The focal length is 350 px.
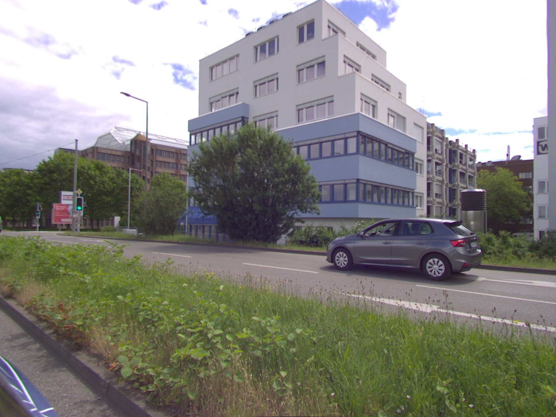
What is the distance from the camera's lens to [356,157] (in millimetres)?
26571

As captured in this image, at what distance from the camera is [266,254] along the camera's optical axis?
14.2 m

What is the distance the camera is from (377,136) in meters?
28.8

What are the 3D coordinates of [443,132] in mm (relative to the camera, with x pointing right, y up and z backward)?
(27688, 12338, -56759)

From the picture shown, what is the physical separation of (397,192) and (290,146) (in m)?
18.2

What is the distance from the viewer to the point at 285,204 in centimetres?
1780

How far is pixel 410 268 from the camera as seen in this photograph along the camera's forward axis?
8.15m

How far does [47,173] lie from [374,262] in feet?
239

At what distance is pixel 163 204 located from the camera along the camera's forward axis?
2319 centimetres

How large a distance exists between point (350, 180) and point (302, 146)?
6001 millimetres

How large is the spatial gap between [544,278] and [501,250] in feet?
6.61

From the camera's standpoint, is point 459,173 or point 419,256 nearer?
point 419,256

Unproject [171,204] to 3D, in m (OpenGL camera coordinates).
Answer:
(-7.18, 0.29, -23.78)

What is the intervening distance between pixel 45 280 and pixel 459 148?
69.1 meters

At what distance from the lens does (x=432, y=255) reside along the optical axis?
309 inches

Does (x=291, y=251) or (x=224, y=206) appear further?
(x=224, y=206)

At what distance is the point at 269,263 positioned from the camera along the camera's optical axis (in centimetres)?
1136

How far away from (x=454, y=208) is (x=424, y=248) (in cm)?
6129

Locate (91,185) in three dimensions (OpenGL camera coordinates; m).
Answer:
(-33.22, 3.95, -63.47)

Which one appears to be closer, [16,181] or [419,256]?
[419,256]

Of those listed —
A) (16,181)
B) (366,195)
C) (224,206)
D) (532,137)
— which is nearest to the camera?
(224,206)

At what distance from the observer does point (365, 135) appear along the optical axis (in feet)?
89.9

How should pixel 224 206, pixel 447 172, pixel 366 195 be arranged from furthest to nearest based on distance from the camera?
pixel 447 172, pixel 366 195, pixel 224 206
